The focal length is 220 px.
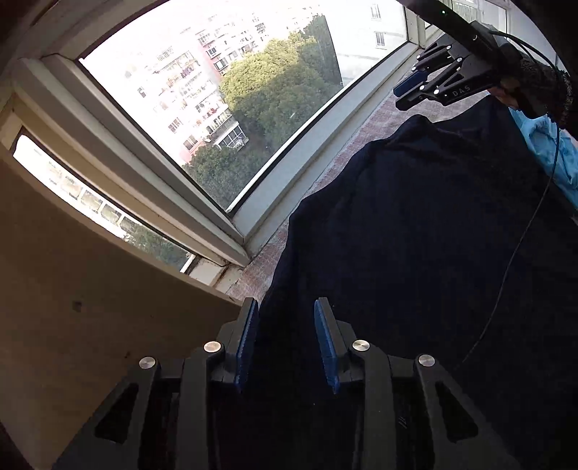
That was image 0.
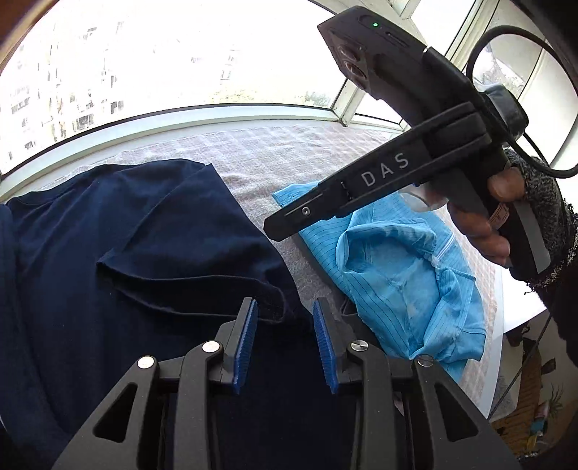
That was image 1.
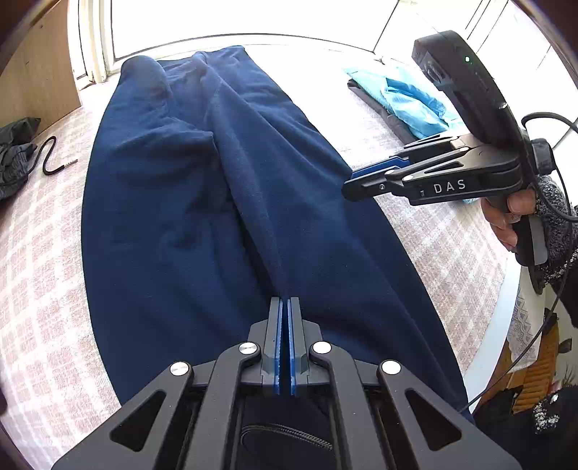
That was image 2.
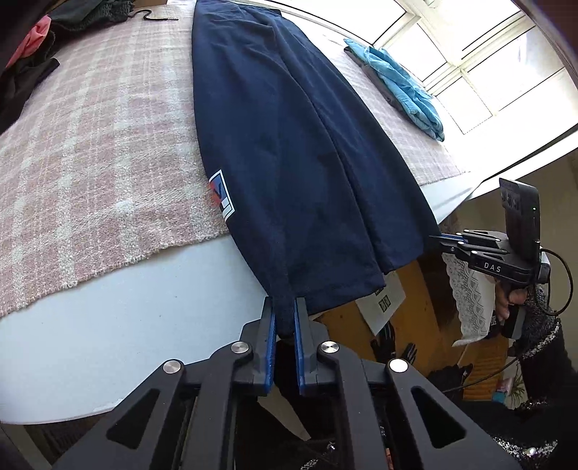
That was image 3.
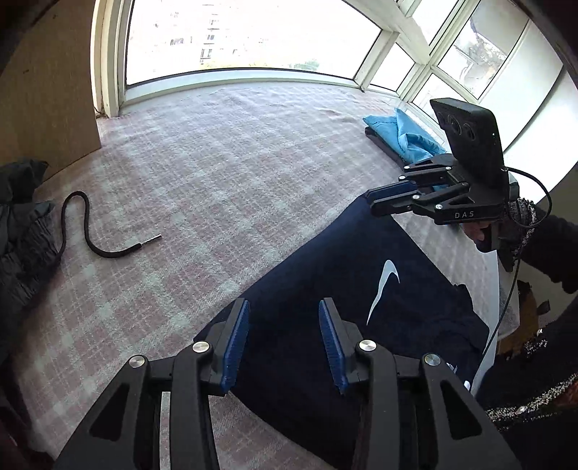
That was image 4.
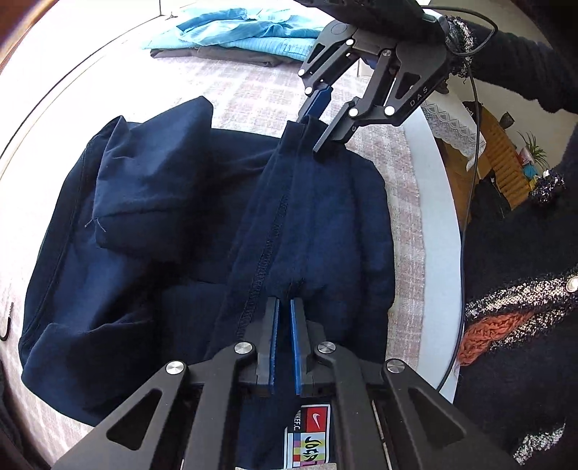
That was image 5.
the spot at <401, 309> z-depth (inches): 6.1
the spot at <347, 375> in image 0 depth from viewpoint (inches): 2.6
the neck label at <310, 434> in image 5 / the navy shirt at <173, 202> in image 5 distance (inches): 6.3
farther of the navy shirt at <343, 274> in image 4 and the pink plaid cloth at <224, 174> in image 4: pink plaid cloth
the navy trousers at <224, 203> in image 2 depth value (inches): 5.9
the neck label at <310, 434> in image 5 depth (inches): 4.0
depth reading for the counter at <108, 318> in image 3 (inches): 3.5
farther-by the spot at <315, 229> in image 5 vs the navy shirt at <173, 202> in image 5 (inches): 1.3
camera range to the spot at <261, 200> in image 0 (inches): 16.0
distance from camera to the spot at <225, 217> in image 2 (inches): 5.8
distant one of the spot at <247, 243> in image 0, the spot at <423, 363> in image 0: spot at <247, 243> in image 0
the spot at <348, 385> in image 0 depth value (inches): 2.5
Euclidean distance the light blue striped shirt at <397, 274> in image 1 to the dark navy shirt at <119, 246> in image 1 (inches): 10.1
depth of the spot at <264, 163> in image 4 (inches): 10.0
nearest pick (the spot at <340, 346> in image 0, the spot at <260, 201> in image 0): spot at <340, 346> in image 0
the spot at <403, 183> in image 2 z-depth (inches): 5.0
